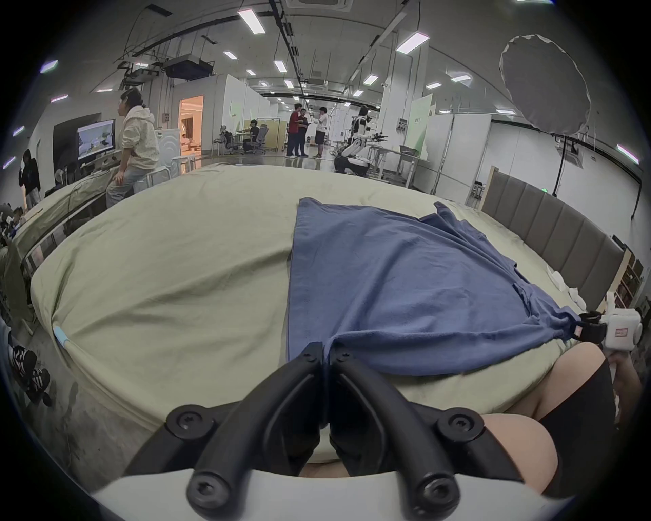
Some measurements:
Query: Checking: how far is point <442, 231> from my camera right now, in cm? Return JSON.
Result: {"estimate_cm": 44.9}
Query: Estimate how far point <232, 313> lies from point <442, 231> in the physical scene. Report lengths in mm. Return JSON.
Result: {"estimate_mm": 507}
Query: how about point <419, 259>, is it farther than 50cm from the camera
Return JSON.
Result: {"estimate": false}
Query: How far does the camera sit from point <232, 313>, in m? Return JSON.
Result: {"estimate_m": 0.181}
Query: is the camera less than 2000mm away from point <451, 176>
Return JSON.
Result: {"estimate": false}
